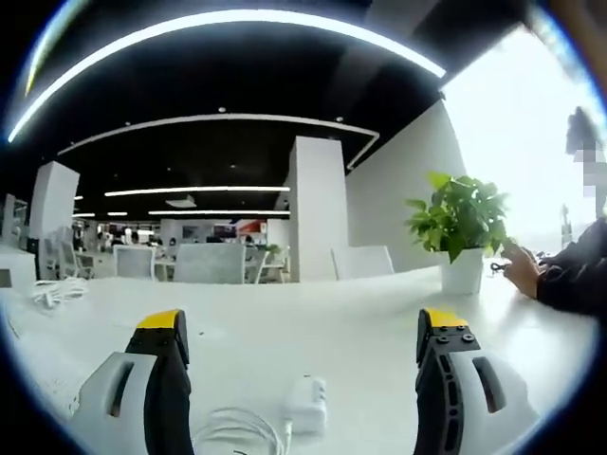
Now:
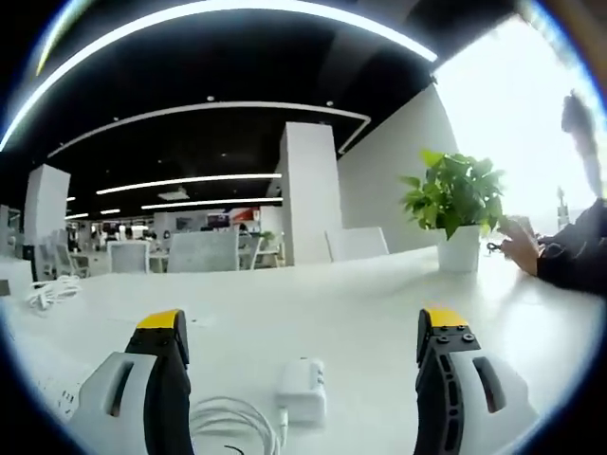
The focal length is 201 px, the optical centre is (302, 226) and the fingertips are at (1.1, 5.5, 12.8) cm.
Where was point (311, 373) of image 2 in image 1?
[313, 389]
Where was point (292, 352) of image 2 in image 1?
[295, 368]
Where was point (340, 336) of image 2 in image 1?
[343, 356]
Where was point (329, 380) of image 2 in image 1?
[331, 396]
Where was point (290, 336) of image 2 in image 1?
[294, 353]
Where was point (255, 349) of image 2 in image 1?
[260, 364]
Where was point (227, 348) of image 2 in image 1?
[232, 361]
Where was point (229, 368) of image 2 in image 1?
[235, 380]
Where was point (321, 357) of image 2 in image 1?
[323, 376]
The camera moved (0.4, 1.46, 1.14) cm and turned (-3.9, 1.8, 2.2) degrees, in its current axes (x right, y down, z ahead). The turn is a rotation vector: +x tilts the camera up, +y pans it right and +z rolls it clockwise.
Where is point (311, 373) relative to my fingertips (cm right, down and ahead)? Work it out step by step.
In image 1: (313, 389)
Lens distortion: too large to triangulate
Depth ≈ 11.6 cm
Right of the camera ≈ 0.6 cm
Down from the camera ≈ 10.6 cm
From the fingertips = (right, down, depth) − fingertips = (0.6, 10.6, 11.6) − (1.1, 5.5, 12.8) = (-0.5, 5.1, -1.2) cm
Between the fingers? no
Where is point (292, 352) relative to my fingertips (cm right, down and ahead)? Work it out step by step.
In image 1: (295, 368)
Lens distortion: too large to triangulate
Depth ≈ 20.5 cm
Right of the camera ≈ -1.2 cm
Down from the camera ≈ 15.0 cm
From the fingertips = (right, down, depth) − fingertips = (-1.2, 15.0, 20.5) − (1.1, 5.5, 12.8) = (-2.3, 9.5, 7.7) cm
Between the fingers? no
